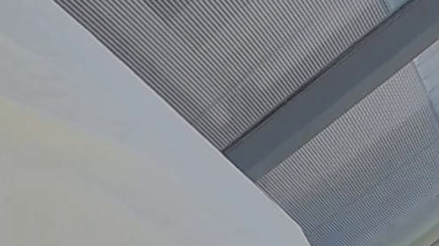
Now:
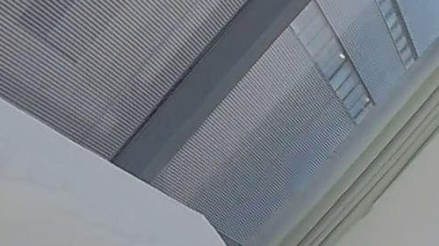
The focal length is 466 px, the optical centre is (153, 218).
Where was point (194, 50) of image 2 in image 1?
[317, 62]
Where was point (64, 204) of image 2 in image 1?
[175, 184]
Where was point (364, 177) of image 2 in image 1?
out of view
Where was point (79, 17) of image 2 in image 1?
[212, 9]
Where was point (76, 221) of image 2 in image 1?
[185, 203]
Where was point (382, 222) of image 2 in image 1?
out of view
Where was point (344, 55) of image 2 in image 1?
out of view
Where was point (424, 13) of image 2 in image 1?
out of view
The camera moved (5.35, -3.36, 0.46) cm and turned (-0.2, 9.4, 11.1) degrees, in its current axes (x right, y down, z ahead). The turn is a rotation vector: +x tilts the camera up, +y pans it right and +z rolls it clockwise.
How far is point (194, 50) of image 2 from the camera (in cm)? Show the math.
Same point in image 1: (317, 62)
Lens distortion: too large to triangulate
Depth ≈ 152.0 cm
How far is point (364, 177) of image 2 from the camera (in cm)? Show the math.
Same point in image 1: out of view, so can't triangulate
Depth ≈ 192.3 cm
